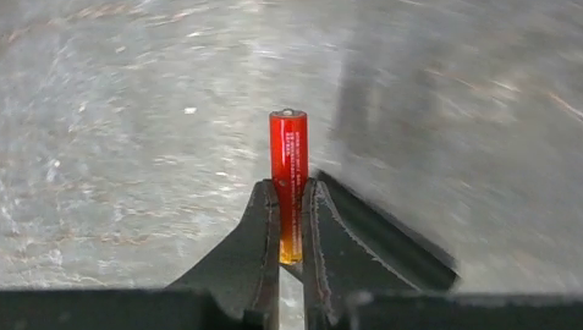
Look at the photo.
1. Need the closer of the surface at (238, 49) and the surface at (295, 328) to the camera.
surface at (295, 328)
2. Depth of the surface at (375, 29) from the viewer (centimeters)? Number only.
16.9
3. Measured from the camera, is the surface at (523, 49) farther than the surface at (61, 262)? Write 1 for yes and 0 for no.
0
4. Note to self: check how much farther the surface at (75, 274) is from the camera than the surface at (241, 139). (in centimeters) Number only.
3.7
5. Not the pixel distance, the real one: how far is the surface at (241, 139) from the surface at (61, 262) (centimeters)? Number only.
10.1
